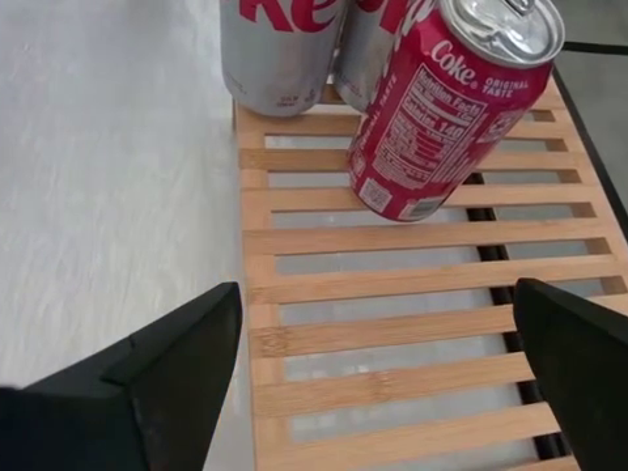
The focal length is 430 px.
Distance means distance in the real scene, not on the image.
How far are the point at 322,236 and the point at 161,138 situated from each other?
0.937ft

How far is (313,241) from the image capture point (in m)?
0.245

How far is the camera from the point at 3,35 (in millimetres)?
481

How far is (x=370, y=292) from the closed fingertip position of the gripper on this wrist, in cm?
13.2

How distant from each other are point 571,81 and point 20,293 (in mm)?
2056

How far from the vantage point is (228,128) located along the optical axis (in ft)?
1.561

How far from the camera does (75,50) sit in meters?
0.489

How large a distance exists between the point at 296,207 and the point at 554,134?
20.6 centimetres

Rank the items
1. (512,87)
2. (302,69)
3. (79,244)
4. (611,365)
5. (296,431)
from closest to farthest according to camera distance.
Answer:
(611,365) → (512,87) → (296,431) → (302,69) → (79,244)

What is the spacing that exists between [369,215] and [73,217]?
0.951ft

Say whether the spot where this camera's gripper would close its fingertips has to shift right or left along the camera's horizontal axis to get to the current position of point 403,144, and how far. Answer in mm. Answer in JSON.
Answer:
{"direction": "right", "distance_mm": 25}

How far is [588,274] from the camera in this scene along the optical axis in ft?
0.850

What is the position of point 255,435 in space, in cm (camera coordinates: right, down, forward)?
(-2.7, 9.2, 19.8)

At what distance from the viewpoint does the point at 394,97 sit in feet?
0.597

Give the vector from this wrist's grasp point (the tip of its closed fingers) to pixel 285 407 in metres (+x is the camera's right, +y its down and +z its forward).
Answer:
(-0.030, 0.064, 0.096)

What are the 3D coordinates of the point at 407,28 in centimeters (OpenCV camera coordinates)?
(3.7, -8.2, 16.6)

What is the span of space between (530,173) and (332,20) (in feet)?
0.606

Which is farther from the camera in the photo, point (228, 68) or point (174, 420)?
point (228, 68)

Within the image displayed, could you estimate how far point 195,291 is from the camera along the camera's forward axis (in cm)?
39.1

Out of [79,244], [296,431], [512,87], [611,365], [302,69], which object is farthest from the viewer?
[79,244]

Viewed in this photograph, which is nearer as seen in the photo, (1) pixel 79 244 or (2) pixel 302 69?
(2) pixel 302 69

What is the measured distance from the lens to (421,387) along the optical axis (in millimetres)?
219

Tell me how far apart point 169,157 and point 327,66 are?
0.255 metres

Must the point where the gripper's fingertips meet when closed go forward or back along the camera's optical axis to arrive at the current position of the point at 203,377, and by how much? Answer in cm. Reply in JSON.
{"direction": "back", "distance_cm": 2.3}

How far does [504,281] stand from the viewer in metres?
0.252

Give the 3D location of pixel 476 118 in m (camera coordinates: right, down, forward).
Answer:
(0.064, -0.046, 0.164)

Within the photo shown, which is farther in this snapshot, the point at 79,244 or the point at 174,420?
the point at 79,244
